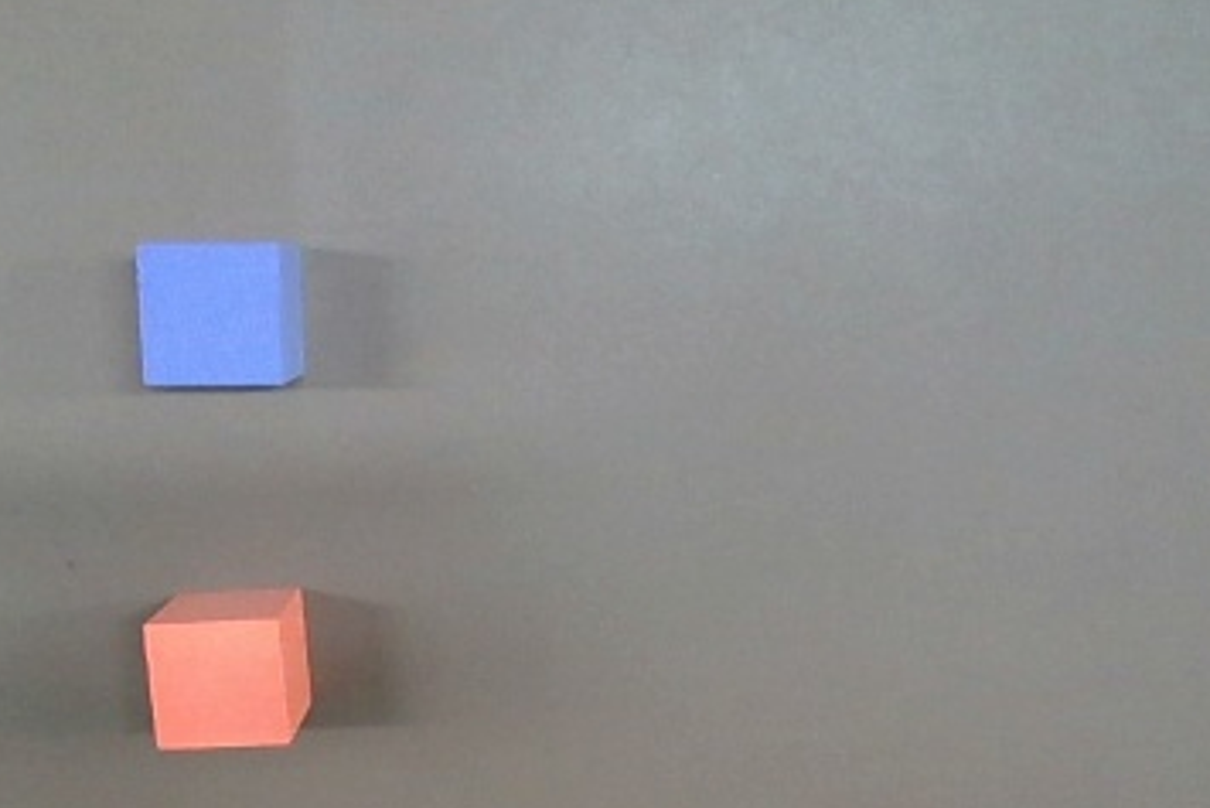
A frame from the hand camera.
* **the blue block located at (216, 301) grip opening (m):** 0.07
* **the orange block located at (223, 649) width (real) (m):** 0.07
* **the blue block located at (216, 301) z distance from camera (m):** 0.57
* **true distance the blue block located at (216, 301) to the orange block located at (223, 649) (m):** 0.15
